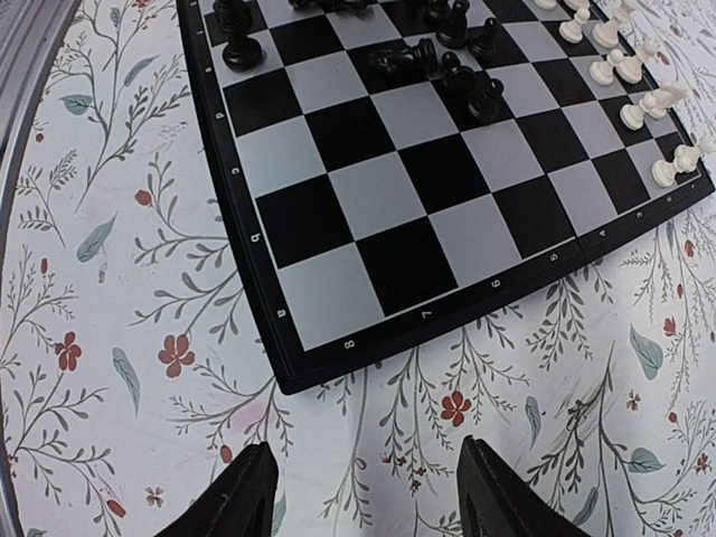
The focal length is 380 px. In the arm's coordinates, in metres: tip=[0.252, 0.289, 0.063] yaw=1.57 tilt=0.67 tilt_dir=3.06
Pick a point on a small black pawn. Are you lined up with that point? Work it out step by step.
Small black pawn: pixel (481, 45)
Where the gripper would land if lowered vertically: (355, 423)
Gap right in the image ≈ 0.068 m
Gap up in the image ≈ 0.179 m
Image right, in the arm's axes = (cos(yaw), sin(yaw)) = (cos(1.57), sin(1.57)) = (0.001, 1.000)
Image up, in the arm's axes = (-sin(yaw), cos(yaw)) = (-1.000, 0.001)
Move = gap right × image right + gap up × image up = 0.068 × (0.001, 1.000) + 0.179 × (-1.000, 0.001) = (-0.179, 0.068) m
New position = tip + move = (0.252, 0.289) + (-0.179, 0.068) = (0.073, 0.357) m
Distance to move = √((-0.179)² + 0.068²) = 0.191 m
Lined up (within 0.02 m)? 0.191 ≥ 0.02, so no
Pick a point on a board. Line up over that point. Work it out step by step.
Board: pixel (386, 218)
Where the gripper would land if lowered vertically: (355, 423)
Gap right in the image ≈ 0.013 m
Gap up in the image ≈ 0.082 m
Image right, in the arm's axes = (cos(yaw), sin(yaw)) = (cos(1.57), sin(1.57)) = (0.001, 1.000)
Image up, in the arm's axes = (-sin(yaw), cos(yaw)) = (-1.000, 0.001)
Move = gap right × image right + gap up × image up = 0.013 × (0.001, 1.000) + 0.082 × (-1.000, 0.001) = (-0.082, 0.013) m
New position = tip + move = (0.252, 0.289) + (-0.082, 0.013) = (0.170, 0.302) m
Distance to move = √((-0.082)² + 0.013²) = 0.083 m
Lined up to begin with (within 0.02 m)? 0.083 ≥ 0.02, so no
